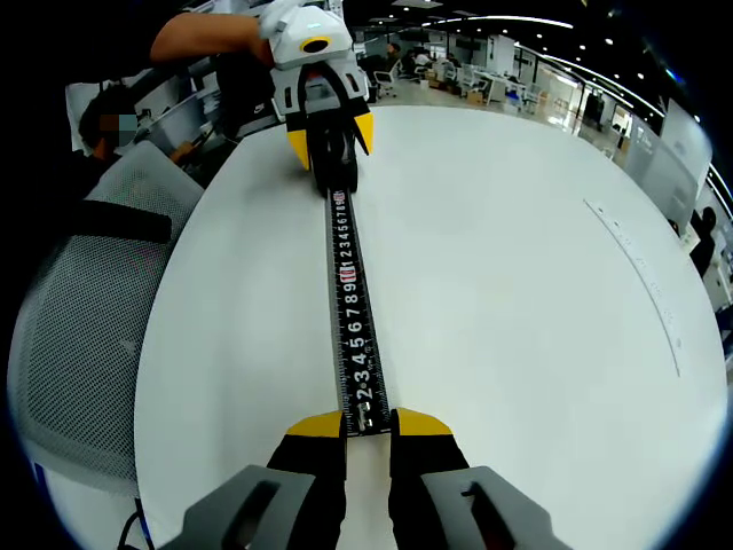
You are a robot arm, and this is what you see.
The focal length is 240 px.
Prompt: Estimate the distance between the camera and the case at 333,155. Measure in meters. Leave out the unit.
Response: 0.219

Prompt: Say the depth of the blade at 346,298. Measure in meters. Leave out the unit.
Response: 0.161

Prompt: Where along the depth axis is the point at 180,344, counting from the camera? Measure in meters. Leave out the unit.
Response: 0.165

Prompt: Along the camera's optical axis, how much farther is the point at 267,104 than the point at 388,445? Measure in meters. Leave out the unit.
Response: 0.625

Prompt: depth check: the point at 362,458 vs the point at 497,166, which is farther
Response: point at 497,166

